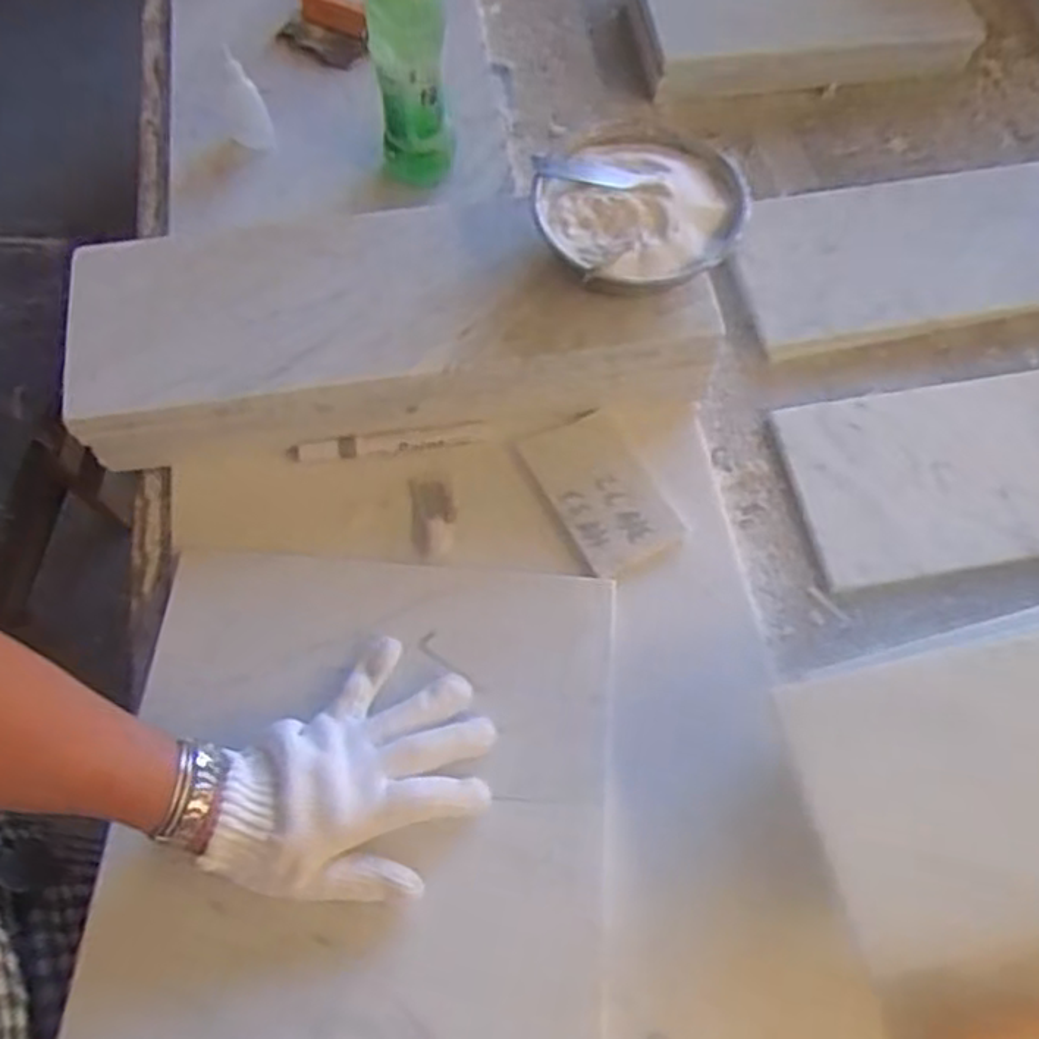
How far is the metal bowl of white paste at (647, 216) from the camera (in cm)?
64.1
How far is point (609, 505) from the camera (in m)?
0.655
